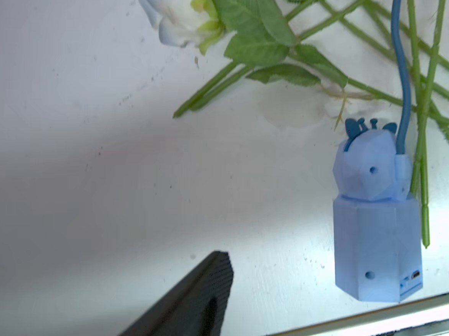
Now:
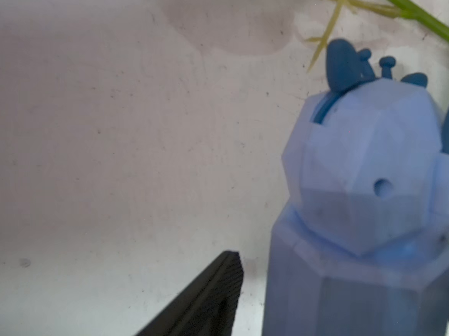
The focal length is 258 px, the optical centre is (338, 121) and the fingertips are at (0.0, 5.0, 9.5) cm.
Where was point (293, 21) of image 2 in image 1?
[323, 107]
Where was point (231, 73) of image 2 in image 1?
[296, 137]
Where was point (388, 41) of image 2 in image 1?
[372, 109]
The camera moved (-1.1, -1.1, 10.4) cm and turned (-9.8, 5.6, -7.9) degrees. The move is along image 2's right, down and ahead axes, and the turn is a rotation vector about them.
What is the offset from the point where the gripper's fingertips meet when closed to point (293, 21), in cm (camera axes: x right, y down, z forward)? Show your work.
Match in image 1: (323, 107)
Lens distortion: small, but non-square pixels can throw off triangulation
Depth ~ 11.0 cm
Right of the camera ~ -1.9 cm
Down from the camera ~ -4.0 cm
Offset = (right, down, depth) - fingertips = (-1.9, -4.0, 11.0) - (0.0, 5.0, 9.5) = (-1.9, -9.0, 1.5) cm
Between the fingers? no
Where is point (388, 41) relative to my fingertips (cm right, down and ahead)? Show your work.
Match in image 1: (372, 109)
Lens distortion: small
With the camera's turn undone = (372, 109) rotated by (9.8, -5.6, 7.9) degrees = (351, 68)
Disparity in x = 351 - 388 = -37 px
Pixels from centre = 351 - 338 = 13 px
Depth = (focal length * move right - pixels from centre * move ahead) / disparity = (258 * (-1.1) - 13 * 10.4) / (-37) = (-283.8 - 135.2) / (-37) = -419 / (-37) = 11.3 cm
Right of the camera ~ 2.2 cm
Down from the camera ~ -3.3 cm
Offset = (right, down, depth) - fingertips = (2.2, -3.3, 11.3) - (0.0, 5.0, 9.5) = (2.2, -8.3, 1.8) cm
Between the fingers? no
